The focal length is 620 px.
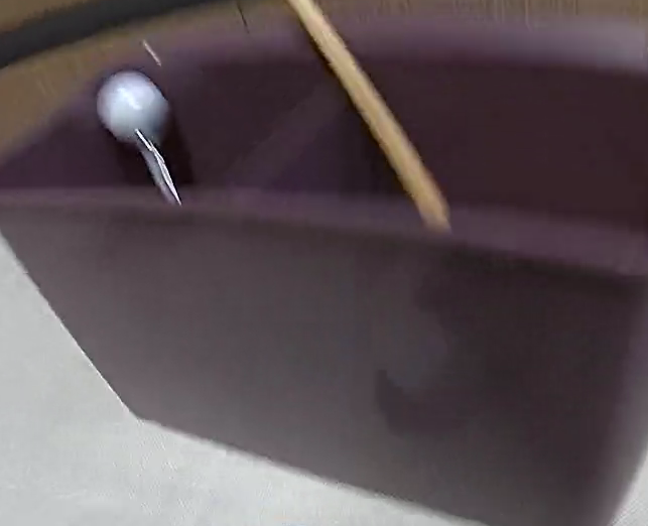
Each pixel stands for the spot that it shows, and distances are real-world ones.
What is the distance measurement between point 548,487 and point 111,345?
0.13 meters

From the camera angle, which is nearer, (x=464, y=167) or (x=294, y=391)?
(x=294, y=391)

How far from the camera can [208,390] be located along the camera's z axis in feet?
0.56

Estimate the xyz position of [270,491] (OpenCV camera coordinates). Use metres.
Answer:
(-0.017, 0.069, 0.180)

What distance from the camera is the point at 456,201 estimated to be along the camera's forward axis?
183 mm

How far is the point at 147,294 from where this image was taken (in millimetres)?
147

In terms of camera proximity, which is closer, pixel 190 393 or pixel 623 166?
pixel 623 166

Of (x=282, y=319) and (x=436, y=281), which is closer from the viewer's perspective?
(x=436, y=281)

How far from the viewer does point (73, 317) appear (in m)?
0.18

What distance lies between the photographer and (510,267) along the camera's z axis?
91mm

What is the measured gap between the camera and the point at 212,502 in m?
0.18

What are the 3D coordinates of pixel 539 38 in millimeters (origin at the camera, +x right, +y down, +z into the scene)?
(53, -59, 144)

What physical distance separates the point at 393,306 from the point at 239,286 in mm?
35

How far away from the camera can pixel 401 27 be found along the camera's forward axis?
162 millimetres

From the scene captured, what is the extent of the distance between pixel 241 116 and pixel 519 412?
0.431 ft

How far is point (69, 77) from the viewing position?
13.59 inches

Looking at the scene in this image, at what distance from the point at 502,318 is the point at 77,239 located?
101 millimetres
